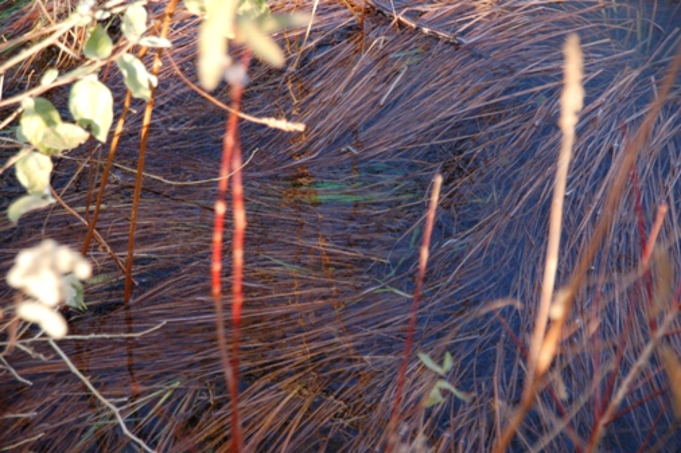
Which is nearer to the camera, would you say: the small green sprout seen at 442,382 or the reddish brown stalk seen at 111,160?
(A) the small green sprout (B) the reddish brown stalk
-> A
Say the depth of the green leaf seen at 92,106.
(A) 2.0 feet (B) 3.5 feet
-> B
Could you estimate how far the point at 325,370 is from the camera?
(A) 4.1 feet (B) 2.2 feet
-> A
Which has the lower depth value, the point at 89,354 or the red stem seen at 413,309?
(A) the point at 89,354 (B) the red stem seen at 413,309
-> B
How far does the thin twig seen at 240,114 lie from the point of view of this shot?
(A) 3.4 feet (B) 6.6 feet
-> A
